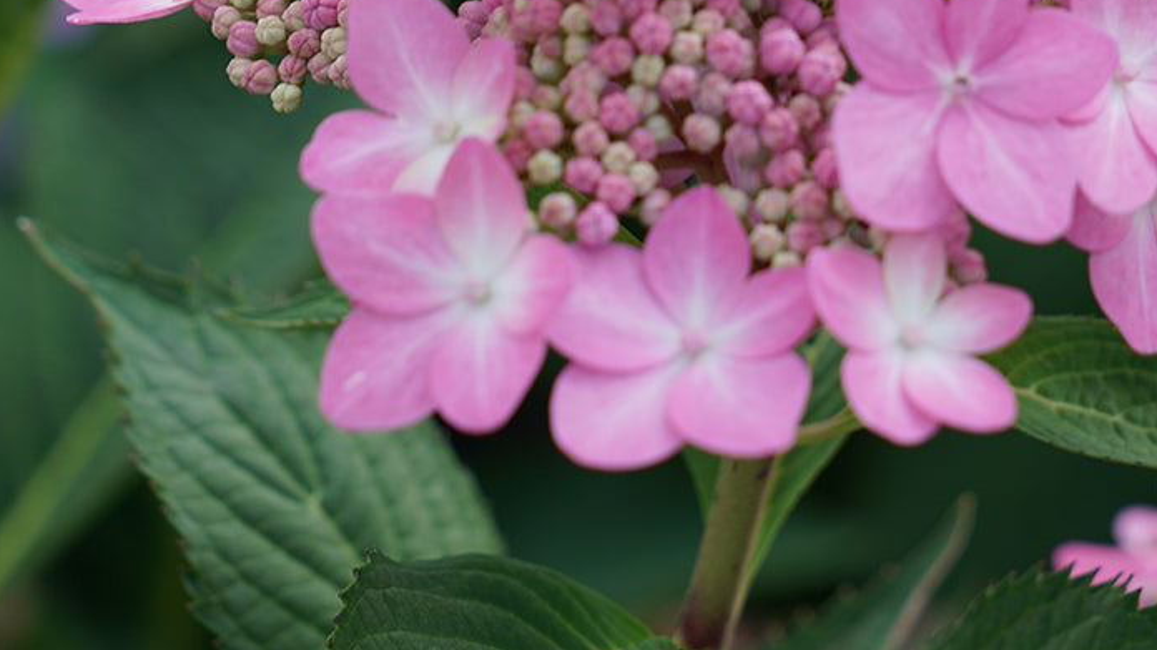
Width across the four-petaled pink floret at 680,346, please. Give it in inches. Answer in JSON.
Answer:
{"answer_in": 1.0}
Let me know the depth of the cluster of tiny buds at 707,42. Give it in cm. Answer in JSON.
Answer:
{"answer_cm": 24.8}
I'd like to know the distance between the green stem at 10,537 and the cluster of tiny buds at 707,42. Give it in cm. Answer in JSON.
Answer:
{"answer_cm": 23.3}
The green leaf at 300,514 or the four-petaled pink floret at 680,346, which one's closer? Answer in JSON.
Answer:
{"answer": "four-petaled pink floret"}
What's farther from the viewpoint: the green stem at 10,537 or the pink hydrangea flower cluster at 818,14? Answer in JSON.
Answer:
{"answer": "green stem"}
